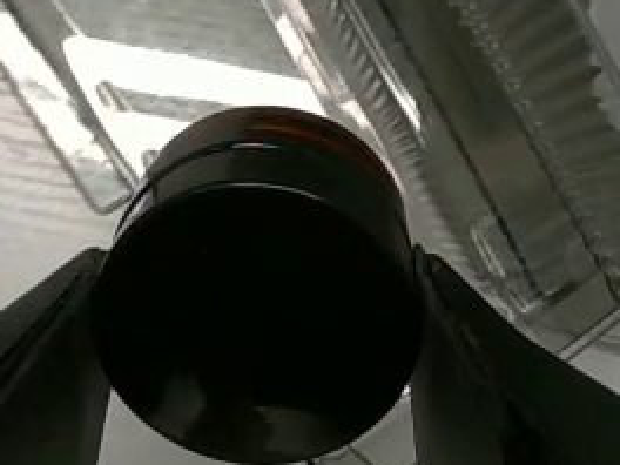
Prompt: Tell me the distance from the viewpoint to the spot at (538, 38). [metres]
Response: 0.180

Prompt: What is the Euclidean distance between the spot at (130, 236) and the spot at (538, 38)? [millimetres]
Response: 99

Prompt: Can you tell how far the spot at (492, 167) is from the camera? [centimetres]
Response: 24.6

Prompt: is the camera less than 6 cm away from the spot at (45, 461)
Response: no

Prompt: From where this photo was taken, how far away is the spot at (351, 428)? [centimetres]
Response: 13.0

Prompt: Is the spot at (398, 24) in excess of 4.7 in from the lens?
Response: yes

